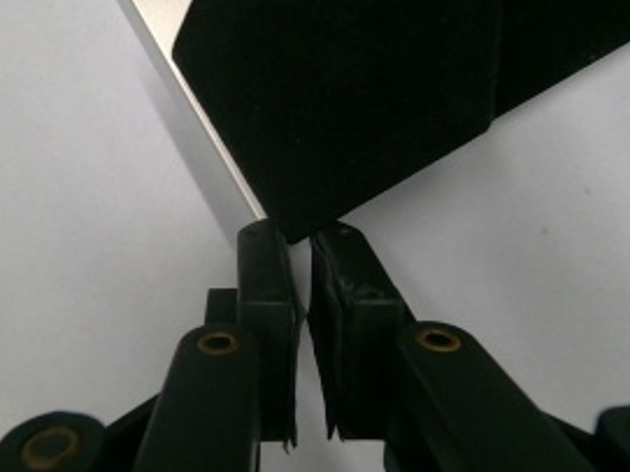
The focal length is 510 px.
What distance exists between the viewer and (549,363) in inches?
4.90

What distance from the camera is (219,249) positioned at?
4.68 inches

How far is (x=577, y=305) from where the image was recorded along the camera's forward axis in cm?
12.5

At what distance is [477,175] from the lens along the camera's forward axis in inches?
4.83

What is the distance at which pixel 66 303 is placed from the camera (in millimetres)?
117

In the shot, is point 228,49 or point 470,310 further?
point 470,310

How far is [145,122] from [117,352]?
56 mm

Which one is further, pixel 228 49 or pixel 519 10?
pixel 519 10

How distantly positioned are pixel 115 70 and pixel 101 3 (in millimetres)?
17

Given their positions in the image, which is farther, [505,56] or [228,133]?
[505,56]

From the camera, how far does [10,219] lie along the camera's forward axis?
11.5 centimetres

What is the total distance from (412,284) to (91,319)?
7.7 cm

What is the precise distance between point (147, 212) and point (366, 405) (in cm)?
7.0

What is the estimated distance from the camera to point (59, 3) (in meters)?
0.115

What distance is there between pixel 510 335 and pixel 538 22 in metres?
0.073

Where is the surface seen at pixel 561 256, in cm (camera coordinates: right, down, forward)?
(5.6, 0.5, 12.4)

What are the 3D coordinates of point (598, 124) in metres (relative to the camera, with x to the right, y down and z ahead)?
(0.065, -0.026, 0.125)

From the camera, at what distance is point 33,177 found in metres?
0.116

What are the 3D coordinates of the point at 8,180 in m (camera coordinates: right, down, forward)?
(-0.075, -0.014, 0.115)

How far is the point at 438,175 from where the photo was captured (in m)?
0.122

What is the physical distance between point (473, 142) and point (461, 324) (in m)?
0.042
